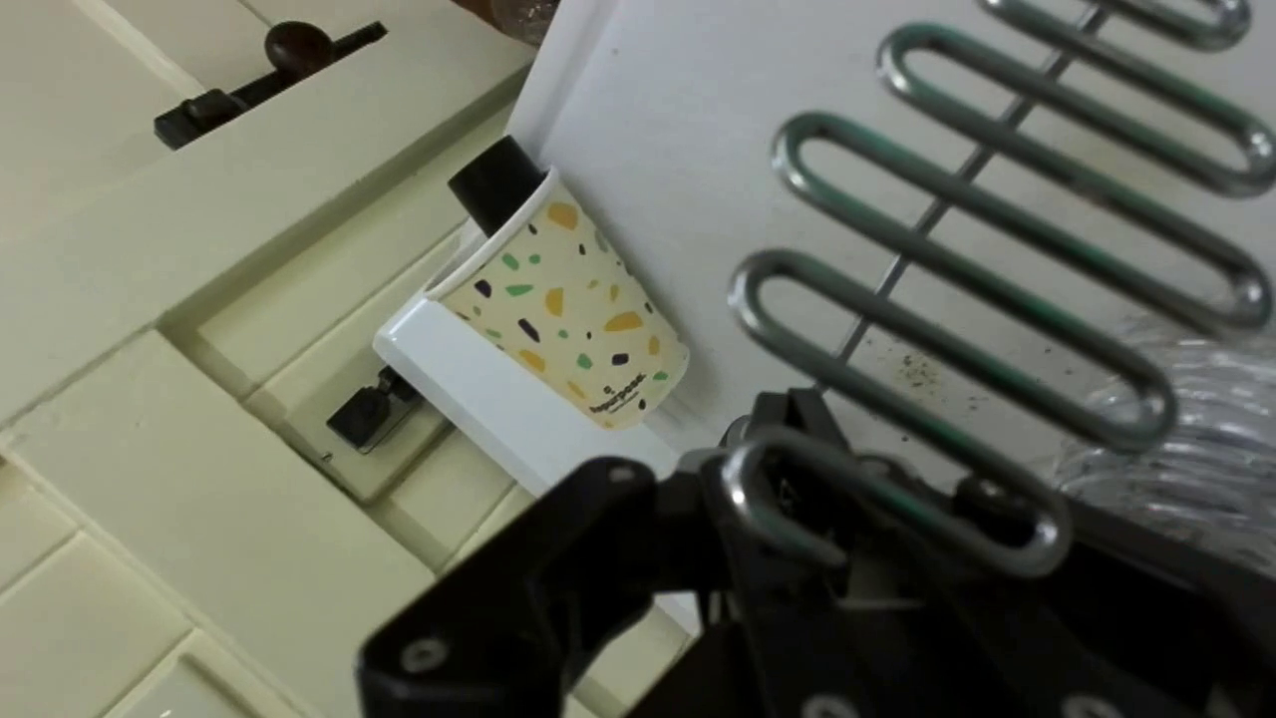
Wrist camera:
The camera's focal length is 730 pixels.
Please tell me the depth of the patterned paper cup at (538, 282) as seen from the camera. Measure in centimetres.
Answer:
approximately 30.7 centimetres
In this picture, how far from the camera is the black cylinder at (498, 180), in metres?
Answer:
approximately 0.326 metres
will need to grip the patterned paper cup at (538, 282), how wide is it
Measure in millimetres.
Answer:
approximately 65 millimetres
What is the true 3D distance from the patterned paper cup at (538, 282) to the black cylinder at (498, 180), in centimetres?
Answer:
approximately 5.5 centimetres
